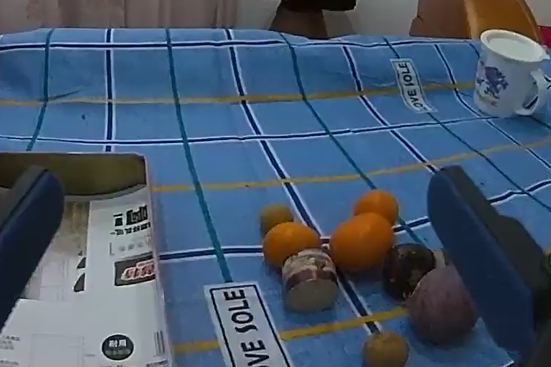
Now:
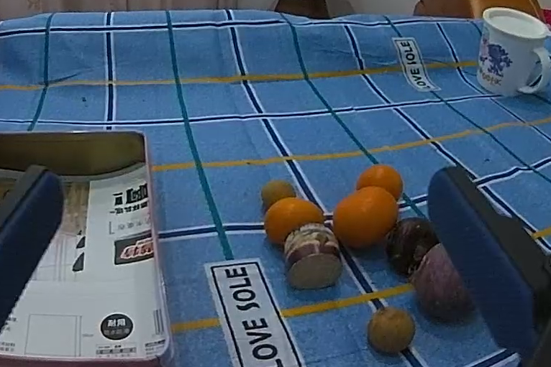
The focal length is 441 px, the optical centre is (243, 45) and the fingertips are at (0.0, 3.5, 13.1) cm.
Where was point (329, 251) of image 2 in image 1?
[326, 276]
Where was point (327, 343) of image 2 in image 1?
[324, 365]
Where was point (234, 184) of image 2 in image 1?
[233, 206]
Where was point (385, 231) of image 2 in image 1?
[380, 256]
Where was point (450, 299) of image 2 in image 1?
[444, 324]
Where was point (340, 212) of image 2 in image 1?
[337, 237]
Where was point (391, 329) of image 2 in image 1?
[385, 351]
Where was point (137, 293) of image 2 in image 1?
[138, 314]
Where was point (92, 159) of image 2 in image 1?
[92, 179]
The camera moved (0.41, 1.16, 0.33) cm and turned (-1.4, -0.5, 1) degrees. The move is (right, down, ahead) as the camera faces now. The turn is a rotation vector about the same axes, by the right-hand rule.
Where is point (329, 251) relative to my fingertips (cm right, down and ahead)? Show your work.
In image 1: (326, 276)
Lens distortion: too large to triangulate
Depth ≈ 23.7 cm
Right of the camera ≈ 5.1 cm
Down from the camera ≈ 12.2 cm
Offset = (right, down, depth) - fingertips = (5.1, 12.2, 23.7) - (0.0, 3.5, 13.1) = (5.1, 8.7, 10.6) cm
Is that point where the fingertips would close? no
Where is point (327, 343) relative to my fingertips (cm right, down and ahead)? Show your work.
In image 1: (324, 365)
Lens distortion: too large to triangulate
Depth ≈ 20.2 cm
Right of the camera ≈ 4.7 cm
Down from the camera ≈ 16.7 cm
Offset = (right, down, depth) - fingertips = (4.7, 16.7, 20.2) - (0.0, 3.5, 13.1) = (4.7, 13.2, 7.1) cm
Is that point where the fingertips would close? no
